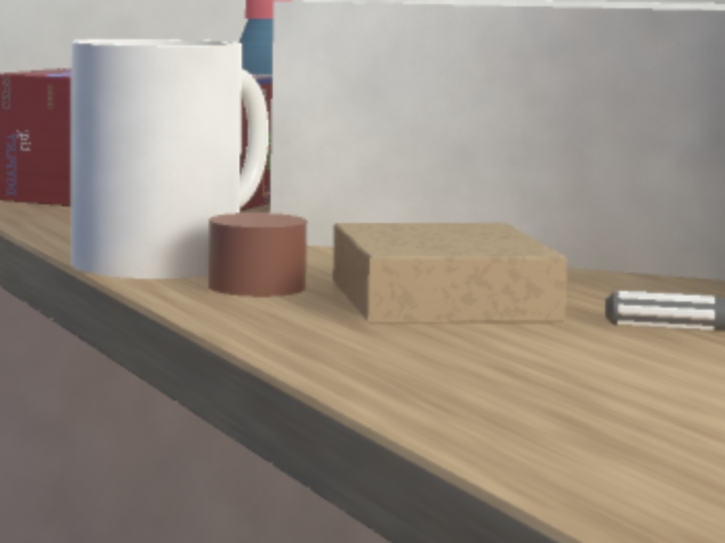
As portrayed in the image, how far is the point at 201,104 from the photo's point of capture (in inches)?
27.17

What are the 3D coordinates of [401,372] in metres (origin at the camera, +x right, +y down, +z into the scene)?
(0.013, 0.034, 0.544)

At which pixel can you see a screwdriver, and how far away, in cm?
[701, 312], 61.7 cm

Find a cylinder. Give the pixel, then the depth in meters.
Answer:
(257, 254), 0.660 meters

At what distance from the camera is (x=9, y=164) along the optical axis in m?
0.915

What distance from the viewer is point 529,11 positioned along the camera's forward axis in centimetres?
74.2

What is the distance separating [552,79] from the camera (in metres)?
0.744

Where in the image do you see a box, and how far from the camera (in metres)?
[449, 273], 0.620 metres

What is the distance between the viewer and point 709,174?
72.8cm

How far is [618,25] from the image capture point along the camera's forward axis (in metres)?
0.730

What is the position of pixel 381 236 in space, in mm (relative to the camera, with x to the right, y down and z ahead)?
(8, -14, 663)

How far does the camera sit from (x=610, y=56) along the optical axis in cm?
73.3

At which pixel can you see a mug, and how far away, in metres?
(158,153), 0.686 metres

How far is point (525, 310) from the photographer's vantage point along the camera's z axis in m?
0.628
